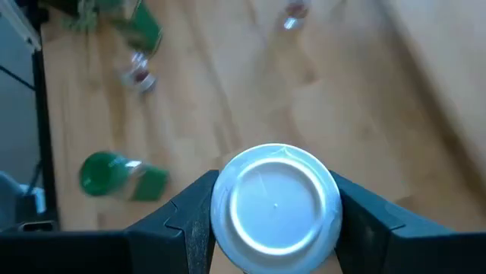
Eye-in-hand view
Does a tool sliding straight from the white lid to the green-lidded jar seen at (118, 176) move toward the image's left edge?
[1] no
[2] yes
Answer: [2] yes
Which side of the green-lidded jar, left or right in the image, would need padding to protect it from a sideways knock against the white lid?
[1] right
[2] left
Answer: [1] right
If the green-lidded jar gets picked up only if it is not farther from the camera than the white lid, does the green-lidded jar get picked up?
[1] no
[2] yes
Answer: [1] no
